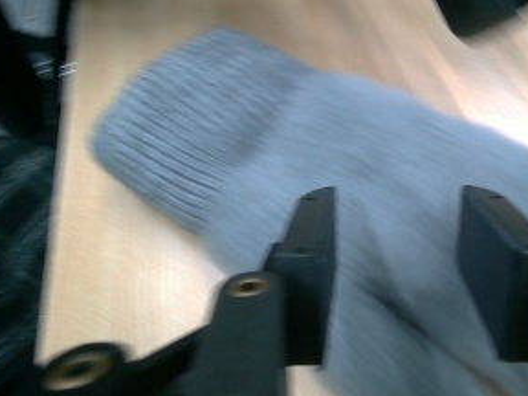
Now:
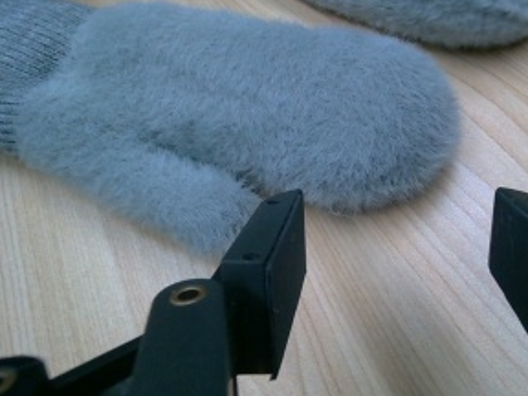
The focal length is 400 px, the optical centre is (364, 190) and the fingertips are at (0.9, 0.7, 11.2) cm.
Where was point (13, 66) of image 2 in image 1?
[217, 136]
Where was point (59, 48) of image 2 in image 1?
[270, 122]
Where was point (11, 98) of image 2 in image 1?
[210, 179]
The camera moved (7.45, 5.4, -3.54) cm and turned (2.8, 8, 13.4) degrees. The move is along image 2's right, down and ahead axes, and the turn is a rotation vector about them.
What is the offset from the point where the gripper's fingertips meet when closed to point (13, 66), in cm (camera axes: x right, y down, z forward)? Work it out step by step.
Match in image 1: (217, 136)
Lens distortion: small
With the camera's turn undone = (217, 136) rotated by (-2.8, -8, -13.4) degrees = (144, 197)
Parallax in x = 144 - 13 = 131 px
Pixels from centre = 144 - 364 = -220 px
Depth = (focal length * move right - pixels from centre * move ahead) / parallax = (400 * 7.45 - (-220) * (-3.54)) / 131 = (2980 - 778.8) / 131 = 2201.2 / 131 = 16.8 cm
Right of the camera ~ -14.9 cm
Down from the camera ~ -5.2 cm
Offset = (right, down, depth) - fingertips = (-14.9, -5.2, 16.8) - (0.9, 0.7, 11.2) = (-15.8, -5.9, 5.6) cm
Between the fingers? no
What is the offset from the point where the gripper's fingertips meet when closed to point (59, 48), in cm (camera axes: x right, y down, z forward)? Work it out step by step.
Match in image 1: (270, 122)
Lens distortion: small
With the camera's turn undone = (270, 122) rotated by (-2.8, -8, -13.4) degrees = (198, 170)
Parallax in x = 198 - 59 = 139 px
Pixels from centre = 198 - 364 = -166 px
Depth = (focal length * move right - pixels from centre * move ahead) / parallax = (400 * 7.45 - (-166) * (-3.54)) / 139 = (2980 - 587.64) / 139 = 2392.36 / 139 = 17.2 cm
Right of the camera ~ -13.3 cm
Down from the camera ~ -6.2 cm
Offset = (right, down, depth) - fingertips = (-13.3, -6.2, 17.2) - (0.9, 0.7, 11.2) = (-14.2, -6.9, 6.0) cm
Between the fingers? no
